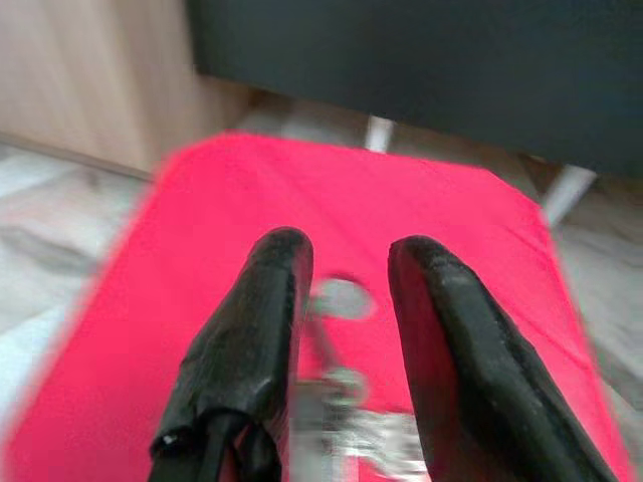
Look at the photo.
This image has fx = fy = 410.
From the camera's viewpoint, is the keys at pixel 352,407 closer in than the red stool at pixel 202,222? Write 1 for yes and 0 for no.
1

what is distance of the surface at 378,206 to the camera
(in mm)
approx. 261 mm

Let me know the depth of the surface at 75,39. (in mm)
approx. 599 mm

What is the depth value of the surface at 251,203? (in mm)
approx. 254 mm

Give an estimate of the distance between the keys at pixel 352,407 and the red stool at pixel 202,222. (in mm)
approx. 135 mm

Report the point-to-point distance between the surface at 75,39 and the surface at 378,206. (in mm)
approx. 589 mm

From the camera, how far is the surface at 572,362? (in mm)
approx. 202 mm

